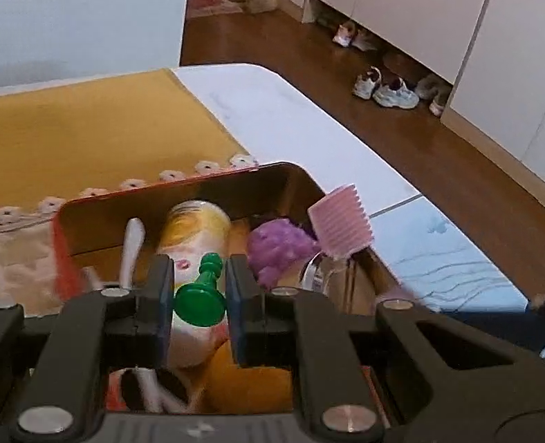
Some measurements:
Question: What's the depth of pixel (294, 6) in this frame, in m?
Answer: The camera is 2.680 meters from pixel (294, 6).

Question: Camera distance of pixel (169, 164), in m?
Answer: It's about 0.447 meters away.

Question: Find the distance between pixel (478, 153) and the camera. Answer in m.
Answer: 2.057 meters, roughly.

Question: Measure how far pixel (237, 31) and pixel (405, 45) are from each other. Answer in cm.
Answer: Approximately 84.6 centimeters.

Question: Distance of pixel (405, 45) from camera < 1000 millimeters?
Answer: no

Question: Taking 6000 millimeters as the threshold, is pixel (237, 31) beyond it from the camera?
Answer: no

